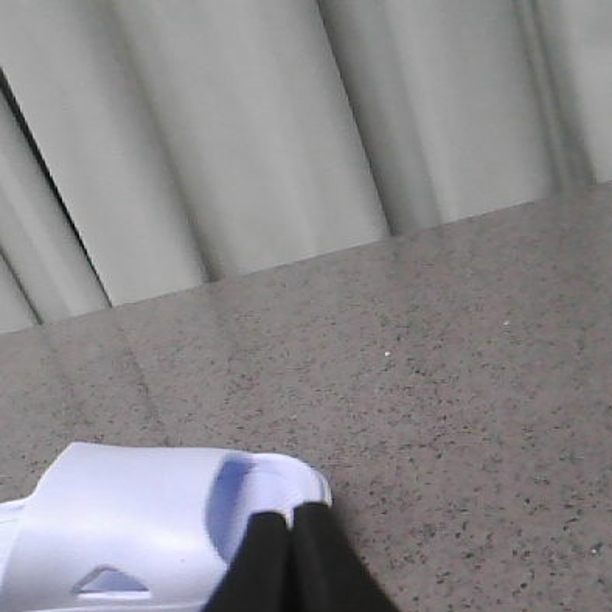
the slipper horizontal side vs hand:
left
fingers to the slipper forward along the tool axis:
16 cm
